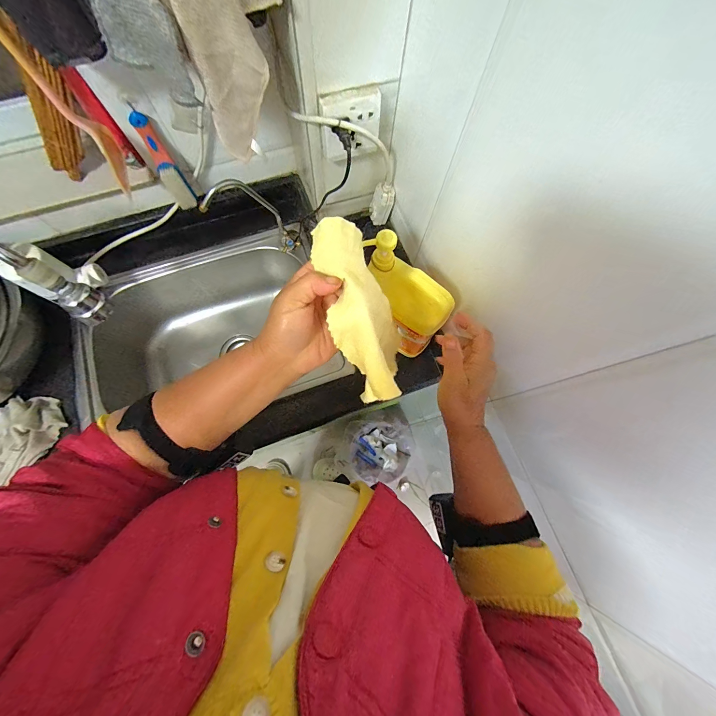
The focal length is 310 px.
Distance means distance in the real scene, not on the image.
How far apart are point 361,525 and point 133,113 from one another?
0.681 m

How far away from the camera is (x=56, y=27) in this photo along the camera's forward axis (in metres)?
0.343

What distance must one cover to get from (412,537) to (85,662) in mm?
223

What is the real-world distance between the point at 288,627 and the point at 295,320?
219 mm

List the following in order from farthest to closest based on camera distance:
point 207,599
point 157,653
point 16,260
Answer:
point 16,260
point 207,599
point 157,653

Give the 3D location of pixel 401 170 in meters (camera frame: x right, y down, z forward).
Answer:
(0.079, -0.339, 0.551)

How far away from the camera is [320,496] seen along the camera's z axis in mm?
299

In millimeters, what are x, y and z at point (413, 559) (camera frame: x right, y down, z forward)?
(45, 163, 247)

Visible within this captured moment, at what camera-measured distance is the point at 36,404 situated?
0.557 meters

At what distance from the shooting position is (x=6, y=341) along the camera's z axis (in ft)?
1.661

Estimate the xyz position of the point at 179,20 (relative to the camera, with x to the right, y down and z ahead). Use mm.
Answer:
(-175, -331, 299)

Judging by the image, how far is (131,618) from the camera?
0.166m

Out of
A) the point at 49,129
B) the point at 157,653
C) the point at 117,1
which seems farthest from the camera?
the point at 49,129

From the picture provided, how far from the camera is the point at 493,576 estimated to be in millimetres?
308

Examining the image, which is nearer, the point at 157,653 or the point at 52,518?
the point at 157,653

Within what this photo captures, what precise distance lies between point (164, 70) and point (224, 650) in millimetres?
520

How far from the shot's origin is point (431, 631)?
199 millimetres

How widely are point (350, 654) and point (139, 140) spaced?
0.740m

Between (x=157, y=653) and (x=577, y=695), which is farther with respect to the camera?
(x=577, y=695)

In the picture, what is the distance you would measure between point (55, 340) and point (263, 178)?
1.725ft

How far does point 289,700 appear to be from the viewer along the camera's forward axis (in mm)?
158

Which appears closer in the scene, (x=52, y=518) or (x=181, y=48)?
(x=52, y=518)

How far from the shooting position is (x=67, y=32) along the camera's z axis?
0.353 m
